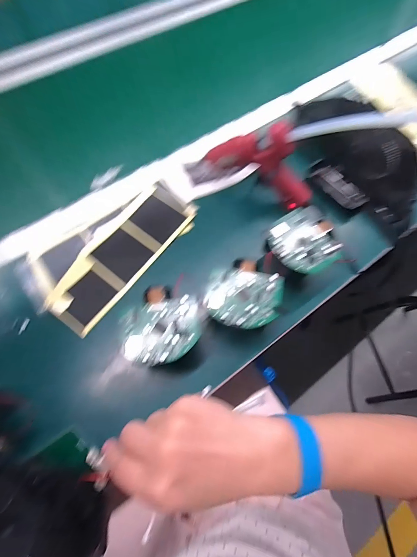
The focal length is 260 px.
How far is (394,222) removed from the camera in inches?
17.70

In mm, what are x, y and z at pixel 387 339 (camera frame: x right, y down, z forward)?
(752, 254, 1102)

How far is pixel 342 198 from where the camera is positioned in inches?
18.15

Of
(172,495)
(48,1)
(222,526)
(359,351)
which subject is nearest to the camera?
(172,495)

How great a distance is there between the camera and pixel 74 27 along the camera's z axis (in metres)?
1.325

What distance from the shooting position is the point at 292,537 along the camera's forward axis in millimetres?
283

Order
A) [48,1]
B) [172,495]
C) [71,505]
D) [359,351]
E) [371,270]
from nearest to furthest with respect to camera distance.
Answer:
1. [172,495]
2. [71,505]
3. [371,270]
4. [359,351]
5. [48,1]

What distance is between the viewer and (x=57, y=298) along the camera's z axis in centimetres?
38.0

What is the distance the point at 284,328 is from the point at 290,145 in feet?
0.863

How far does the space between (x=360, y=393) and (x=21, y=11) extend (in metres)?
2.083

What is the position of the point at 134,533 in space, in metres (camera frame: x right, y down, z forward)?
(-0.123, 0.422, 0.434)

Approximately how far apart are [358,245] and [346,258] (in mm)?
36

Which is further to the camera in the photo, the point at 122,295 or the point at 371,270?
the point at 371,270

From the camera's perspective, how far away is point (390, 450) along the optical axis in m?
0.204

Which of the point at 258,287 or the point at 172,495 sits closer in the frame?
the point at 172,495

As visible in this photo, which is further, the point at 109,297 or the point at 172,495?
the point at 109,297

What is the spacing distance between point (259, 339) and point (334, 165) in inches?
13.90

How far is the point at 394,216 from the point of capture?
0.450m

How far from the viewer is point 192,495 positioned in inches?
6.05

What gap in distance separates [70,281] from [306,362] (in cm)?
86.2

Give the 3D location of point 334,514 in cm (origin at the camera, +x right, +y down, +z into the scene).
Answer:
(19.3, 36.1, 40.2)

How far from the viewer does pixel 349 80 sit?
24.13 inches

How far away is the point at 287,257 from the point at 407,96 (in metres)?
0.551
